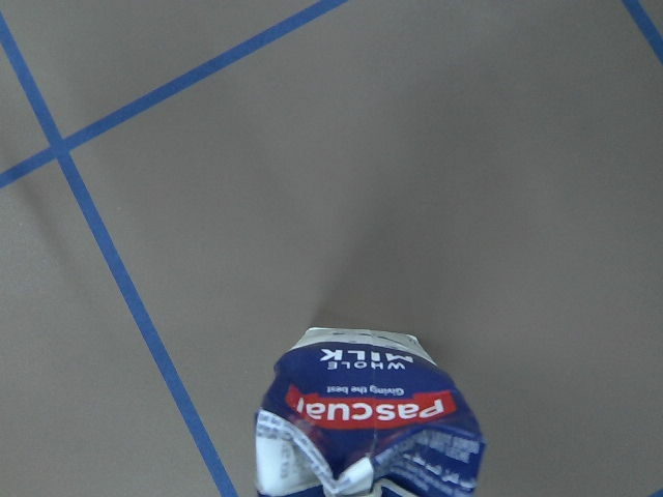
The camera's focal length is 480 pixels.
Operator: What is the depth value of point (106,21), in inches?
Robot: About 13.7 in from the camera.
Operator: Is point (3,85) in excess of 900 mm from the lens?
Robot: nope
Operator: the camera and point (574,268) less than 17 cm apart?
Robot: nope
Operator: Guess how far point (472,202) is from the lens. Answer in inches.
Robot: 12.9 in from the camera.
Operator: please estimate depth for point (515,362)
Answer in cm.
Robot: It's 31.8 cm away.
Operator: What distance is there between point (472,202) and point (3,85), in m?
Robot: Looks like 0.347 m.
